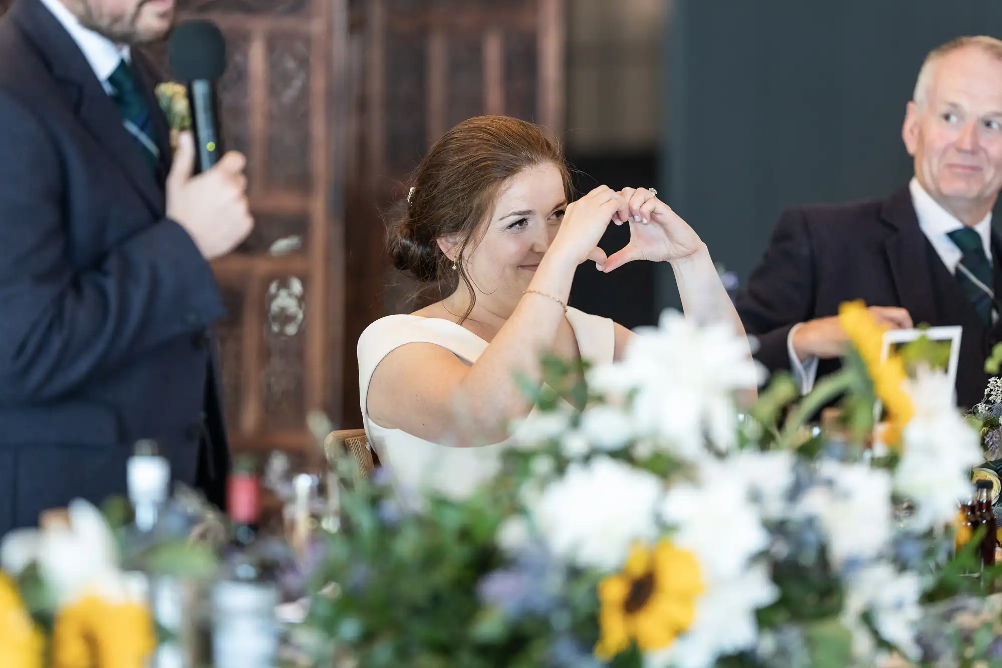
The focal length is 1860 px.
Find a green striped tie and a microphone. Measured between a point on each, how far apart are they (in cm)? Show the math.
Green striped tie: pixel (134, 112), depth ≈ 219.7 cm
Microphone: pixel (199, 81), depth ≈ 203.7 cm
Offset in the image plane ≈ 10.3 cm
Depth offset = 219.7 - 203.7 = 16.0 cm
Distance = sqrt(offset in the image plane^2 + depth offset^2) = sqrt(10.3^2 + 16.0^2) = 19.0 cm
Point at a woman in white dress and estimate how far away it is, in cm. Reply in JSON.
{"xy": [502, 297], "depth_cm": 229.7}
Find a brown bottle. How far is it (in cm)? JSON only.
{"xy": [985, 522], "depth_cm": 192.7}
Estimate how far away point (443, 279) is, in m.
2.369
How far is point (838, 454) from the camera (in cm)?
144.3
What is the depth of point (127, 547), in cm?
137.0
